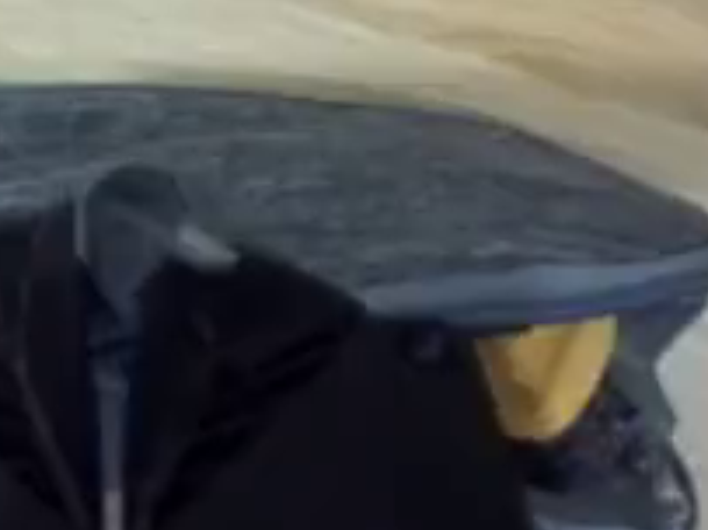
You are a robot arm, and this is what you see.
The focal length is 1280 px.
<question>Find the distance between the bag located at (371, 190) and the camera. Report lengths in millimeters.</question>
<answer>234 mm</answer>
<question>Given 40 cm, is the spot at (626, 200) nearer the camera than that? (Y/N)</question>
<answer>Y</answer>
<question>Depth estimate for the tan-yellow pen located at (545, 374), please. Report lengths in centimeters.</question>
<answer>25.1 cm</answer>
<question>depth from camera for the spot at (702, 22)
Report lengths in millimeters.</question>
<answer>317 mm</answer>
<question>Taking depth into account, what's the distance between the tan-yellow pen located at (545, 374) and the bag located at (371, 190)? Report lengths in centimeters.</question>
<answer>4.9 cm</answer>
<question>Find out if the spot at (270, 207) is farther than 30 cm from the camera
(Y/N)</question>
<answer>N</answer>
